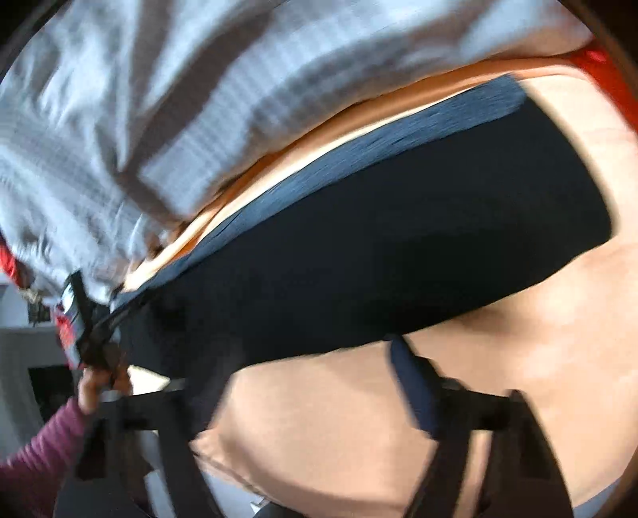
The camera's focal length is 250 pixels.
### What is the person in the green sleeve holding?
The sleeve is purplish-pink; they hold a dark device.

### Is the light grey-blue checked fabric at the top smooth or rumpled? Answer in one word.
Rumpled

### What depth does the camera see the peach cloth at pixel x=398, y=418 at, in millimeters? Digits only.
156

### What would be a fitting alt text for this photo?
A gripper reaches toward fabric items laid out on a bed-like surface while a person's hand holds a dark device nearby.

